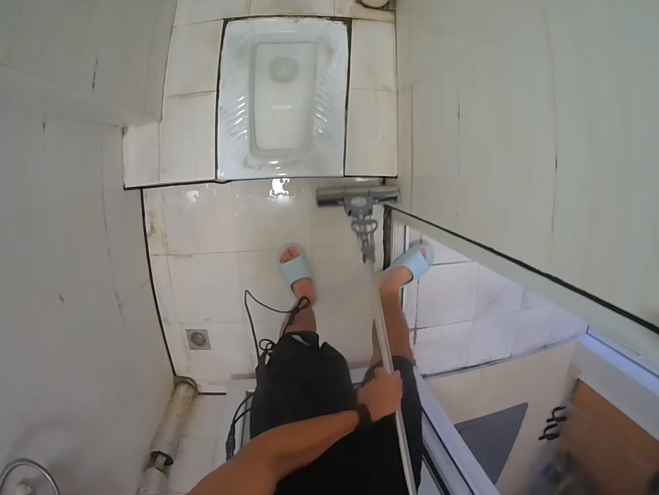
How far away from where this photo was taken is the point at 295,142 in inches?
40.02

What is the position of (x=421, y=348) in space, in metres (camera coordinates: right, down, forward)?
(0.407, 0.459, 1.373)

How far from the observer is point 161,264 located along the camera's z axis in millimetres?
1149

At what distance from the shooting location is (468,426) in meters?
1.584

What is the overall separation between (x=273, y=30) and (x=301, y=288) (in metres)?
0.915

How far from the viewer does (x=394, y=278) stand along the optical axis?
42.68 inches

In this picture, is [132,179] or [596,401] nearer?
[132,179]

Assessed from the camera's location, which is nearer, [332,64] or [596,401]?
[332,64]

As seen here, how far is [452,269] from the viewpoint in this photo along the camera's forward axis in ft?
4.374

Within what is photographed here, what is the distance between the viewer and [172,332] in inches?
47.78

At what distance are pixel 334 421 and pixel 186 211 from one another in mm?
951

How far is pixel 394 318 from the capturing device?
2.998ft

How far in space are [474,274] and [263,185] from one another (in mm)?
972

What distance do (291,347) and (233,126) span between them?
68.7 cm

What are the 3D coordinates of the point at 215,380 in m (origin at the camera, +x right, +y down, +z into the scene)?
(-0.508, 0.574, 1.274)

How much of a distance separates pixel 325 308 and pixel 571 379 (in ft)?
5.260

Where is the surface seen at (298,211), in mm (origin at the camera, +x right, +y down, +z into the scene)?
(-113, -132, 1181)

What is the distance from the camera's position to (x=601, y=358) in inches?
50.73

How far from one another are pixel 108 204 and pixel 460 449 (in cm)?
134.5

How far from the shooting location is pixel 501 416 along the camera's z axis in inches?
61.24
